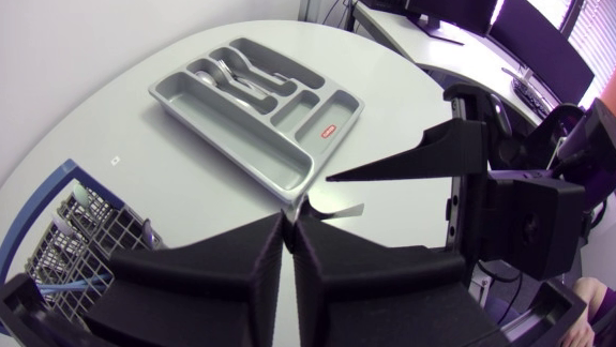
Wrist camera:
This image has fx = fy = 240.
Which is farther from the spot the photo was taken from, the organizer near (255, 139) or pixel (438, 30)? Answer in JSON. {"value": "pixel (438, 30)"}
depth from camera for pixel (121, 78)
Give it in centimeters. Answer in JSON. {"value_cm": 45.6}
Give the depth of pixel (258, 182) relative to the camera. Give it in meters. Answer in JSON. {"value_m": 0.386}
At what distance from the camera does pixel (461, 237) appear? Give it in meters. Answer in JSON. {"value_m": 0.125}
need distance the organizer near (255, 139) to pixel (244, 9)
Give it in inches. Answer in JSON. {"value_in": 25.9}
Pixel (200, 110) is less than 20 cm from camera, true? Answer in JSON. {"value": false}
